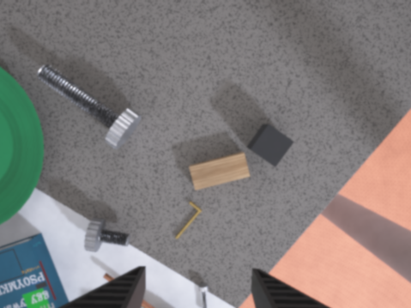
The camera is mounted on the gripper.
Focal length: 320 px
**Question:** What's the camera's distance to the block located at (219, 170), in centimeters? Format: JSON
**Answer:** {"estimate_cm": 36.8}

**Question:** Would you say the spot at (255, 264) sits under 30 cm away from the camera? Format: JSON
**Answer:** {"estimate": false}

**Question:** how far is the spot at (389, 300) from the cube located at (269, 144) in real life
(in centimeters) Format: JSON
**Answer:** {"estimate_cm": 121.8}

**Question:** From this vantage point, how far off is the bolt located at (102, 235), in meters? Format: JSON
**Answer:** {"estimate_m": 0.364}

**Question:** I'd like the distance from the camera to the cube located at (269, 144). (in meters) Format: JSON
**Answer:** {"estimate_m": 0.348}

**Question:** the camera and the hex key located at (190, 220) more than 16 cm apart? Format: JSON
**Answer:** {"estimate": true}

